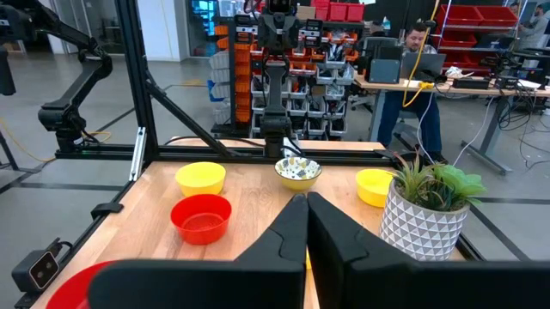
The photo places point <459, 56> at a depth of 3.7m.
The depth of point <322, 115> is 2.4m.
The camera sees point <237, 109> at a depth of 2.8m.
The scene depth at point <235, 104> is 2.7m.
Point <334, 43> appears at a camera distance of 2.1m.
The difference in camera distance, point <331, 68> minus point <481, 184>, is 1.7m.
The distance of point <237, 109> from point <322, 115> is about 0.9m.
